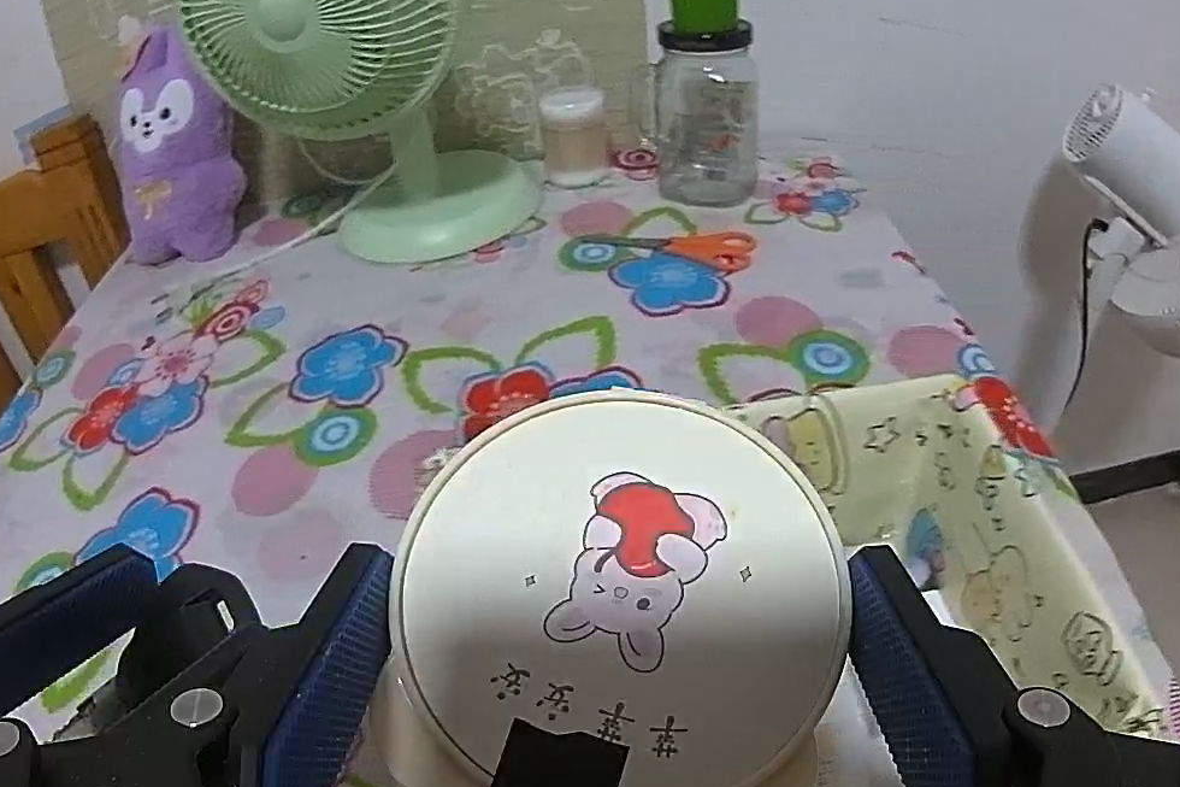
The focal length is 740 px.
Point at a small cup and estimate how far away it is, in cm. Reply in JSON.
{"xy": [573, 135], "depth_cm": 59.5}
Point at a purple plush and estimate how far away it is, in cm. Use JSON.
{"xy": [176, 160], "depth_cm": 54.2}
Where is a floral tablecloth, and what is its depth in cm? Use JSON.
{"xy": [338, 383], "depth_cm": 43.5}
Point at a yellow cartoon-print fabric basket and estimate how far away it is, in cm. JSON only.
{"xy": [1085, 602], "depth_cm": 17.4}
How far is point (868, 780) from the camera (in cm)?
20.2
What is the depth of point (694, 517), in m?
0.117
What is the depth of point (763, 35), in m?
0.627
